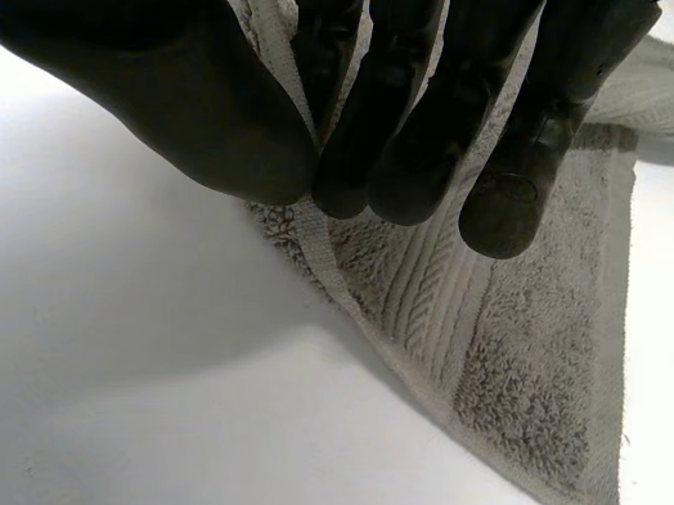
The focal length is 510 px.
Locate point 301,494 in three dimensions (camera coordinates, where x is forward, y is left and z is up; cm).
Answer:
(14.8, 1.0, -7.1)

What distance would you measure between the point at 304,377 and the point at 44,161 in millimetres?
110

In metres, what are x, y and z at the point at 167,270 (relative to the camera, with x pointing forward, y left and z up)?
(0.164, 0.055, -0.006)

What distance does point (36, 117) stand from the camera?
170 mm

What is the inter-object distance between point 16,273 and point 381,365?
4.65 inches

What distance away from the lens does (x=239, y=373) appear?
0.157 metres

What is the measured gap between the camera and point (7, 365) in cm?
13.7

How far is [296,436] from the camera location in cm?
15.4

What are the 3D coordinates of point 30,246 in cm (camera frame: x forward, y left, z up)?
(15.2, 9.3, 0.2)

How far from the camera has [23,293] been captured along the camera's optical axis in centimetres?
14.6

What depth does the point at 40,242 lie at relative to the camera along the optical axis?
0.505ft

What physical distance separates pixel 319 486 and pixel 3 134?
151 millimetres

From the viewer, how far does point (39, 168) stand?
16.3cm

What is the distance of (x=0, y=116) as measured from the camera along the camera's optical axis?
0.167 m

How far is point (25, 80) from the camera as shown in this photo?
17.5 centimetres
